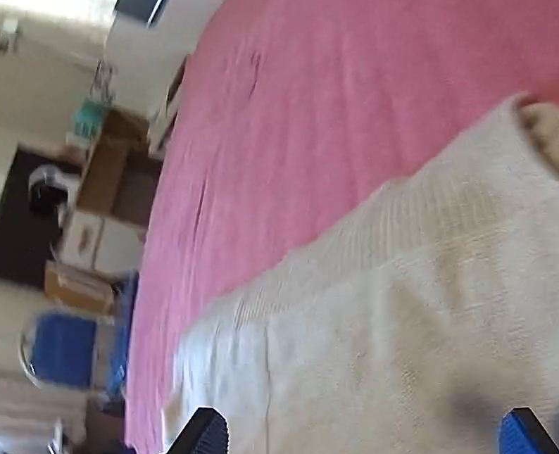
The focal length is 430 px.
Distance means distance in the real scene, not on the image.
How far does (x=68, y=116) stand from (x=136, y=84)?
0.602 meters

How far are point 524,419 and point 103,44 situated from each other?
226.8 cm

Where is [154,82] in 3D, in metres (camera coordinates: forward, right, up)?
(2.074, -0.654, 0.745)

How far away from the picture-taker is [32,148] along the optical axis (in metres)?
1.962

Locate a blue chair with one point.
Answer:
(64,338)

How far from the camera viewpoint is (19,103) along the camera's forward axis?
2.367 metres

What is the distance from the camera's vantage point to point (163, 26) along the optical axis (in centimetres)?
178.0

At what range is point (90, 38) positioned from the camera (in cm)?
188.1

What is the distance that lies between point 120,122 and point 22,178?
62.3 centimetres

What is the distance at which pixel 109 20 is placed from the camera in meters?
1.781

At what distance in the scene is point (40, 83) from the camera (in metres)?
2.237

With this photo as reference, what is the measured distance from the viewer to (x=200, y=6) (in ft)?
5.529

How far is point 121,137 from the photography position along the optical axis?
230.5 centimetres

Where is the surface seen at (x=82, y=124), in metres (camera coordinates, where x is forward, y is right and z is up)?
(2.129, -1.075, 0.579)
